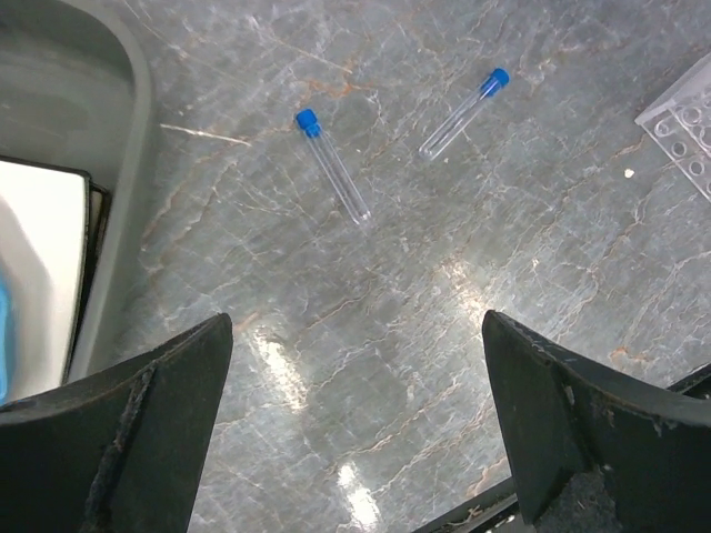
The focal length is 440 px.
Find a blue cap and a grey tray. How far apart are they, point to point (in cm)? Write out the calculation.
Blue cap: pixel (307, 119), depth ~ 29.8 cm
Grey tray: pixel (78, 110), depth ~ 29.6 cm
Difference in the image plane ~ 15.8 cm
Depth difference = 29.8 - 29.6 = 0.2 cm
Total distance = sqrt(difference in the image plane**2 + depth difference**2) = sqrt(15.8**2 + 0.2**2) = 15.8 cm
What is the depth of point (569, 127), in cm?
31.6
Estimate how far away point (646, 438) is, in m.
0.06
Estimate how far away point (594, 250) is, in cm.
31.3
